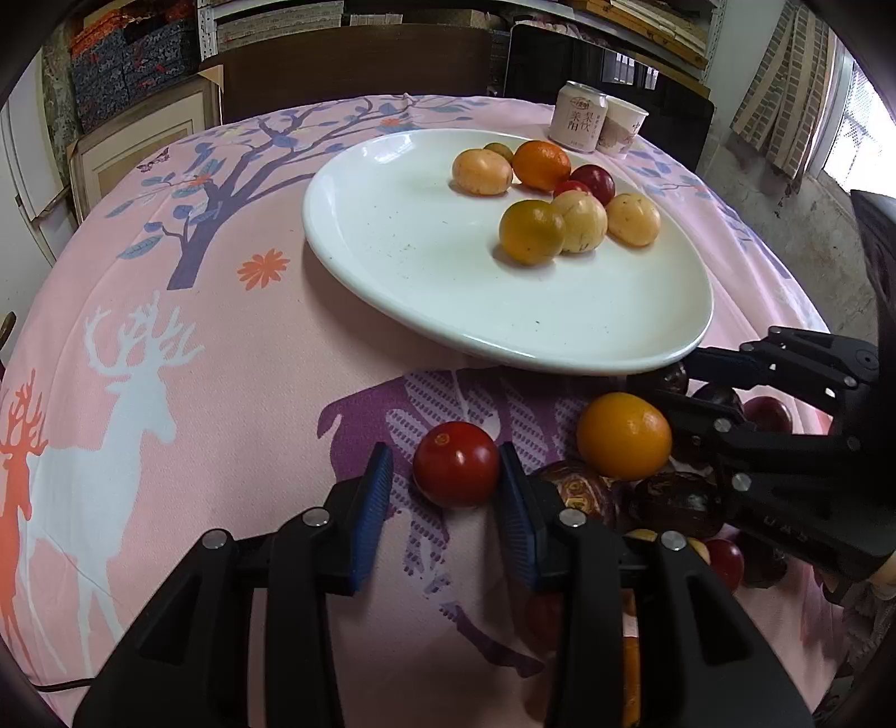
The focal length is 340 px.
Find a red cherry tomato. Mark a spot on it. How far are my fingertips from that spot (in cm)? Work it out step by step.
Where the fingertips would meet: at (441, 458), depth ≈ 13.1 cm
Red cherry tomato: at (455, 461), depth ≈ 10.4 cm
Forward = object depth - fingertip depth = 10.4 - 13.1 = -2.7 cm
Right of the fingertips ≈ 0.4 cm
Down from the fingertips ≈ -0.6 cm
Total distance = √(forward² + right² + down²) = √((-2.7)² + 0.4² + (-0.6)²) = 2.8 cm
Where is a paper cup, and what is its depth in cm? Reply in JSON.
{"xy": [623, 122], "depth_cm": 31.8}
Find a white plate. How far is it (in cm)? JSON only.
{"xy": [415, 246], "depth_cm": 18.3}
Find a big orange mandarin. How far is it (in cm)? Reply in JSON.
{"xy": [623, 435], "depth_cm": 11.1}
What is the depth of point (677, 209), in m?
0.292
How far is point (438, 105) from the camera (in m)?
0.386
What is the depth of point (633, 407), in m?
0.115
